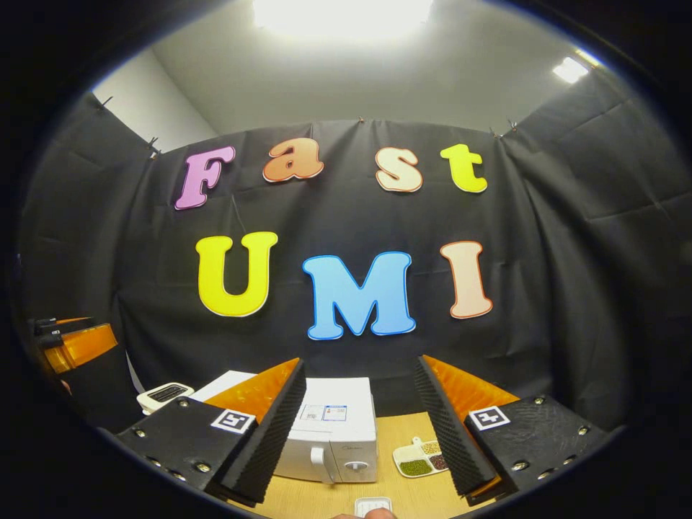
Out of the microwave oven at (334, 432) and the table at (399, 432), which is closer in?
microwave oven
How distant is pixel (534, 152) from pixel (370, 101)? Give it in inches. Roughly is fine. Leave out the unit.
55
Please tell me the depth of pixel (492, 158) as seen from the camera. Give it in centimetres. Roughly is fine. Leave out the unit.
79
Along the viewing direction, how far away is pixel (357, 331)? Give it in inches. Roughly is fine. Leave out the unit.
27
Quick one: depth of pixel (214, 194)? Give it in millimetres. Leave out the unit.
723
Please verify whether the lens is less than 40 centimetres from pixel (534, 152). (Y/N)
N.
